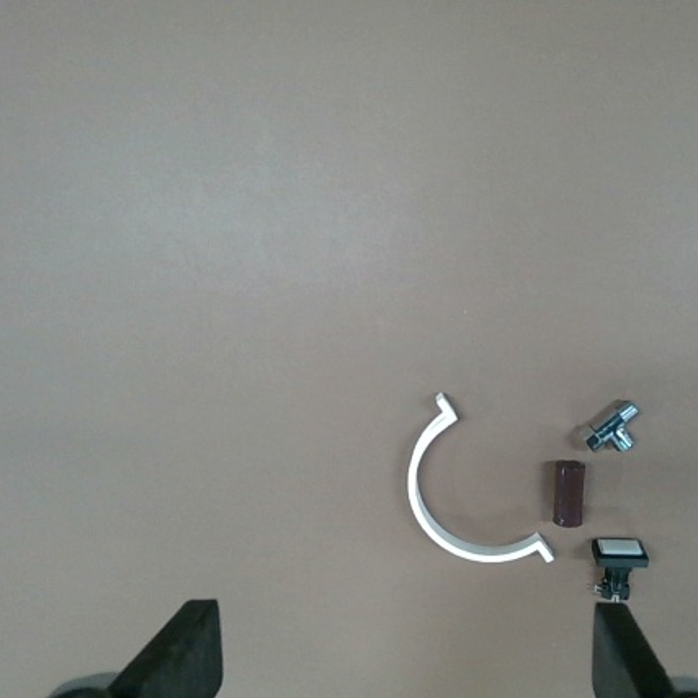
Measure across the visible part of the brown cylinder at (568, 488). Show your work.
Real size: about 6.5 cm
Edge pixels: (567, 527), (570, 461)
Size in the image = sqrt((570 - 567)^2 + (527 - 461)^2) = 66 px
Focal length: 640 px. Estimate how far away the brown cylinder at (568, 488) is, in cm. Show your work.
Distance from the camera = focal length * real size / size in the image = 640 * 6.5 / 66 = 63.0 cm
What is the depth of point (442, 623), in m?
0.672
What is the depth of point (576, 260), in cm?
60.0
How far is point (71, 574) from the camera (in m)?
0.674
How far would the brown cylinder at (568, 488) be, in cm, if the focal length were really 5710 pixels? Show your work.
Distance from the camera = focal length * real size / size in the image = 5710 * 6.5 / 66 = 562.3 cm
